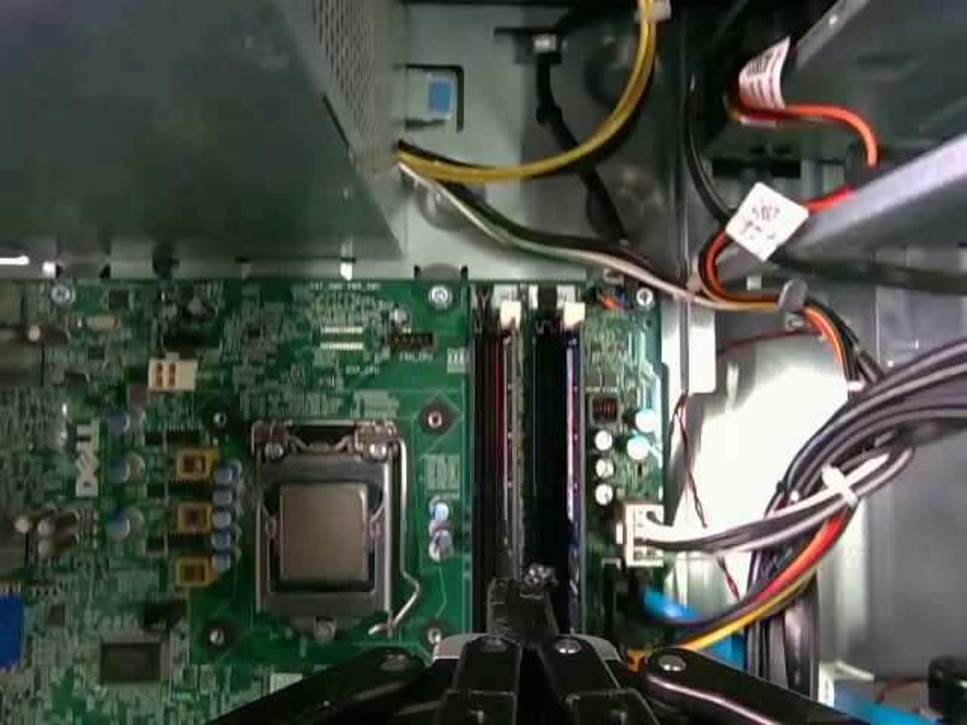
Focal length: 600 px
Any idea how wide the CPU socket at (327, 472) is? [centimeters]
The estimated width of the CPU socket at (327, 472) is 4.5 centimeters.

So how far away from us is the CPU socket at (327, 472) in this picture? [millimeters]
Measured from the camera, the CPU socket at (327, 472) is 204 millimeters away.

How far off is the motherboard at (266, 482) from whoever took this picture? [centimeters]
Looking through the camera, the motherboard at (266, 482) is about 20.3 centimeters away.

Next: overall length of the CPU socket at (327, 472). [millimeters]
Based on the photo, the length of the CPU socket at (327, 472) is estimated at 67 millimeters.

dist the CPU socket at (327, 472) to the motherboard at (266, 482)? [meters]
In the real scene, the CPU socket at (327, 472) and the motherboard at (266, 482) are separated by 0.021 meters, point to point.

